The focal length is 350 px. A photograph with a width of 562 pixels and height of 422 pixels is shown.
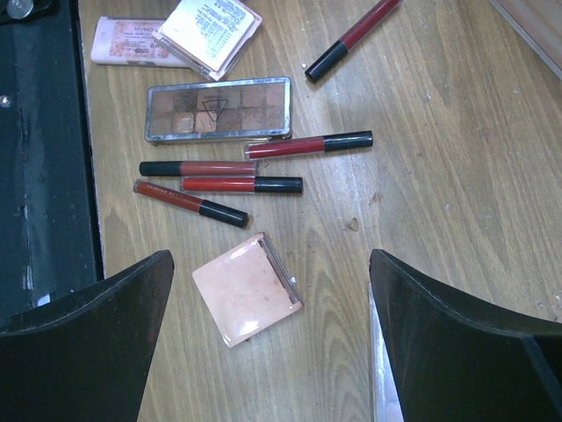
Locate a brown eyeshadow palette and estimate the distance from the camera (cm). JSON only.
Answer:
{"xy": [218, 108], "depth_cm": 29.7}

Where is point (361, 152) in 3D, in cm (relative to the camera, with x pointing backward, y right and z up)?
(-28.1, 6.3, 4.9)

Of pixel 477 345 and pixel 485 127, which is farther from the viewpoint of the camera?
pixel 485 127

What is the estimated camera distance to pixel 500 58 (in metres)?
0.28

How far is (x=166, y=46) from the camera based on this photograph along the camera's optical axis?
29.7cm

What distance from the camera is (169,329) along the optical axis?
283 millimetres

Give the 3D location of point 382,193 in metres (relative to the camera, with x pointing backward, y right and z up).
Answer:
(-0.273, 0.079, 0.015)

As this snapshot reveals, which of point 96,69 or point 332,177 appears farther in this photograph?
point 96,69

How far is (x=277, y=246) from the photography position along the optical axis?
0.918 feet

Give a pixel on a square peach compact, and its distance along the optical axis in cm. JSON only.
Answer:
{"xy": [248, 288], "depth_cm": 26.7}

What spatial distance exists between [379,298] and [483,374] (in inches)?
2.71

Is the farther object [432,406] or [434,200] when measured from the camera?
[434,200]

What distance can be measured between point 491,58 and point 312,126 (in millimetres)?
154

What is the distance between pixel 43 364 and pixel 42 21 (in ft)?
1.35

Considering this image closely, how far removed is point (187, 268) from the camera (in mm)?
288

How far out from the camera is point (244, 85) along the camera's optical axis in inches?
11.61

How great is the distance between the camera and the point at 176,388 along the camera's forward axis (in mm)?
275

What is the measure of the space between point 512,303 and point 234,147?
9.75 inches

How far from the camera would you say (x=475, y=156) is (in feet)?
0.88
